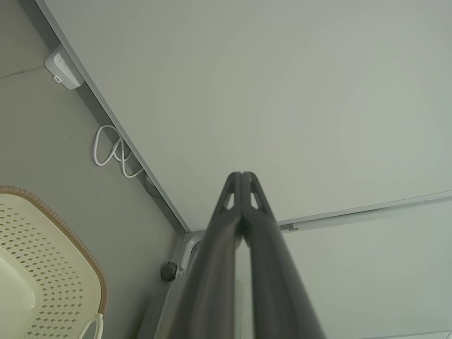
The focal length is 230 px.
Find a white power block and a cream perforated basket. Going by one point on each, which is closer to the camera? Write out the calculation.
White power block: pixel (61, 67), depth ≈ 58.8 cm
Cream perforated basket: pixel (28, 288), depth ≈ 41.5 cm
Depths: 41.5 < 58.8
Closer to the camera: cream perforated basket
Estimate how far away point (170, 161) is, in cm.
75.8
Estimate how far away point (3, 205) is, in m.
0.336
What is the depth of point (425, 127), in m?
0.658
